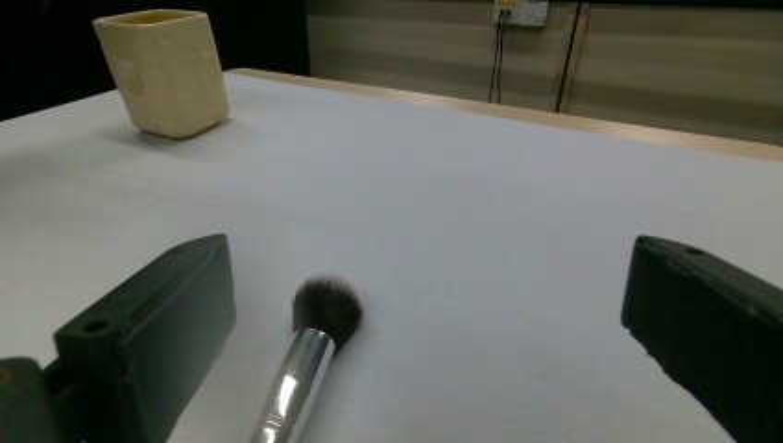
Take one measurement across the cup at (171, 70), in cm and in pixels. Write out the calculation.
Real size ≈ 9.8 cm
Edges: (116, 85), (218, 58)
Size in pixels = sqrt((218 - 116)^2 + (85 - 58)^2) = 106 px
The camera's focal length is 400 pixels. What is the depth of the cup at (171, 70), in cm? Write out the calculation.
Depth = focal length * real size / size in pixels = 400 * 9.8 / 106 = 37.0 cm
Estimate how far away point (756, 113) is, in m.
1.206
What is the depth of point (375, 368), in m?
0.186
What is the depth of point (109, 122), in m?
0.456
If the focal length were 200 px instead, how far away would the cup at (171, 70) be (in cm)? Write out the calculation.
Depth = focal length * real size / size in pixels = 200 * 9.8 / 106 = 18.5 cm
